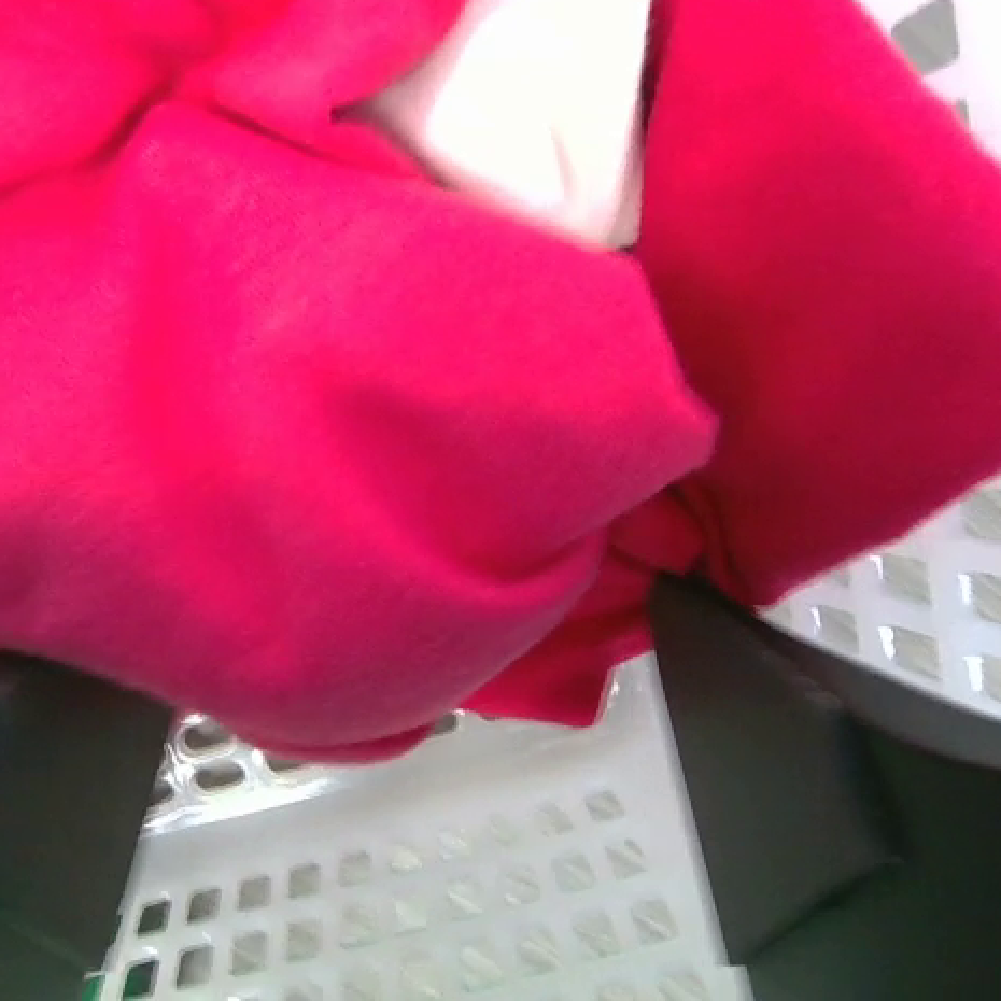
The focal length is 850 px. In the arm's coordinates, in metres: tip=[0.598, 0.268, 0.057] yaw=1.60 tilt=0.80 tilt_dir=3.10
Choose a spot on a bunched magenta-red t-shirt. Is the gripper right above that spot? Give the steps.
Bunched magenta-red t-shirt: at (274, 397)
Where the gripper would land: (413, 585)
Gap right in the picture ≈ -0.018 m
Gap up in the picture ≈ 0.032 m
Picture right, in the arm's axes = (cos(yaw), sin(yaw)) = (cos(1.60), sin(1.60)) = (-0.029, 1.000)
Picture up, in the arm's axes = (-sin(yaw), cos(yaw)) = (-1.000, -0.029)
Move = gap right · picture right + gap up · picture up = -0.018 · (-0.029, 1.000) + 0.032 · (-1.000, -0.029) = (-0.031, -0.019) m
Target = tip + move = (0.598, 0.268) + (-0.031, -0.019) = (0.567, 0.249) m
Distance to move = √((-0.031)² + (-0.019)²) = 0.036 m
Lined up (within 0.02 m)? 0.036 ≥ 0.02, so no
